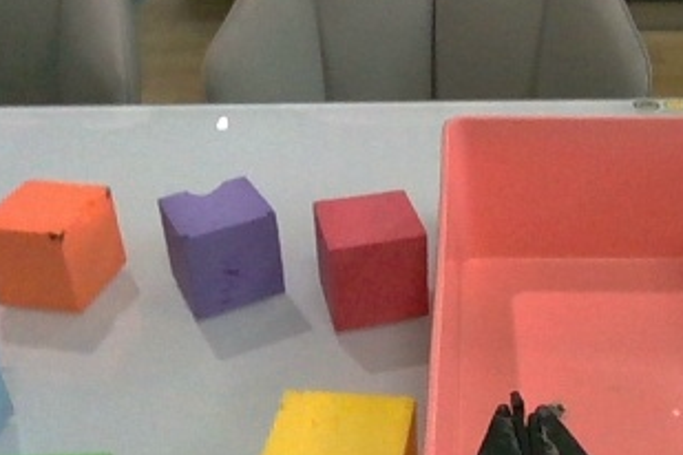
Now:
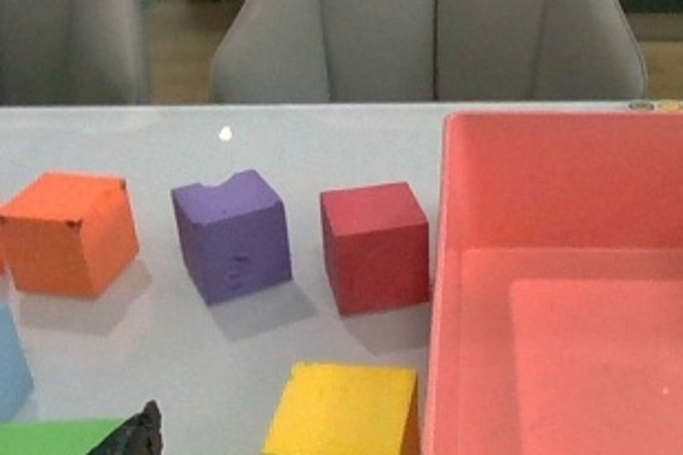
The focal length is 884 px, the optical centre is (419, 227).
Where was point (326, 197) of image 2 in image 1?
[319, 207]
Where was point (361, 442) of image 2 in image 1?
out of view
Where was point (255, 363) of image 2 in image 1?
[246, 383]
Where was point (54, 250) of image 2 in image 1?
[36, 263]
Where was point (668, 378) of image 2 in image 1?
[679, 399]
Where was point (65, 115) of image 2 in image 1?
[52, 116]
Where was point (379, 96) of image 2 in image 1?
[376, 92]
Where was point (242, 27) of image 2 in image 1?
[234, 23]
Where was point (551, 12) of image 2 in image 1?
[553, 6]
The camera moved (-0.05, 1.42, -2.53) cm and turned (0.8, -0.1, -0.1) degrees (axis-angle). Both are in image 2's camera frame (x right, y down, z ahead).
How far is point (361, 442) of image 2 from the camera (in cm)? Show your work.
Same point in image 1: out of view, so can't triangulate
Estimated depth ≈ 37.8 cm
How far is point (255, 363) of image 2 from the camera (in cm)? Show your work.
Same point in image 1: (246, 383)
Lens distortion: small
With the camera's turn undone = (246, 383) rotated by (-0.8, 0.1, 0.1) degrees = (247, 395)
Disparity in y = 395 − 363 = 32 px
Pixels from centre = 395 − 227 = 168 px
Depth = (focal length × move down − pixels from centre × move ahead) ÷ disparity = (884 × 1.42 − 168 × (-2.53)) ÷ 32 = (1255.28 − (-425.04)) ÷ 32 = 1680.32 ÷ 32 = 52.5 cm
